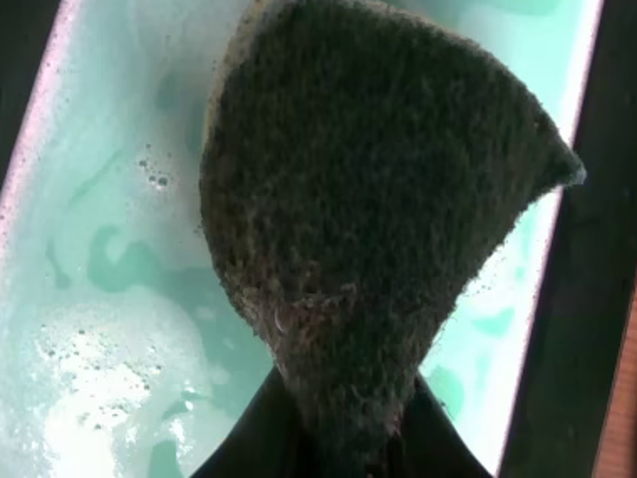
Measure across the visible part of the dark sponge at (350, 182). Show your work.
Real size: about 4.9 cm
Opposite edges: (248, 323), (457, 35)
Apparent size = sqrt((457 - 248)^2 + (323 - 35)^2) = 356 px
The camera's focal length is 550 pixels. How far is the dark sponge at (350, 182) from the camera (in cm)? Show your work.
Distance from the camera = focal length * real size / apparent size = 550 * 4.9 / 356 = 7.6 cm
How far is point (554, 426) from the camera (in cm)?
17.5
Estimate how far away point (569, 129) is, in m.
0.195
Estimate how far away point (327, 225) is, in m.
0.069
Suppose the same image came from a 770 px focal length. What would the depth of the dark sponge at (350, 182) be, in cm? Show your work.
Distance from the camera = focal length * real size / apparent size = 770 * 4.9 / 356 = 10.6 cm
